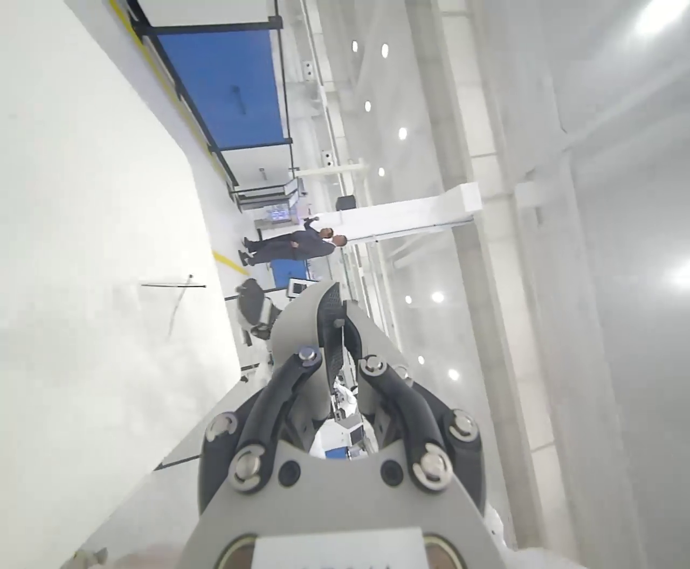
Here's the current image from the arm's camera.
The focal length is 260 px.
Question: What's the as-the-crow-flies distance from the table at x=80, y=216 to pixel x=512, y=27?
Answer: About 380.0 centimetres

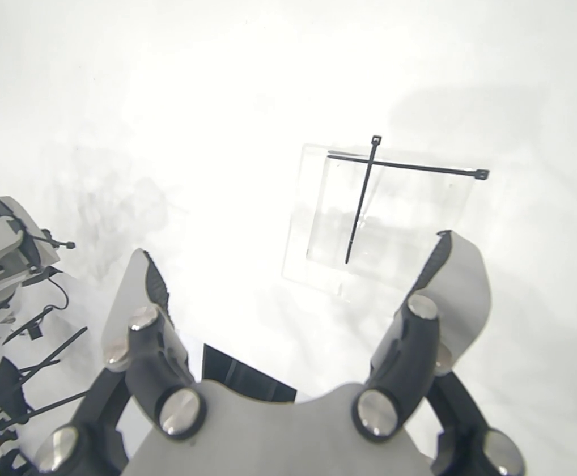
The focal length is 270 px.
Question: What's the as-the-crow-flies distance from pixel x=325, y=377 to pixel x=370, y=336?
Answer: About 6.3 centimetres

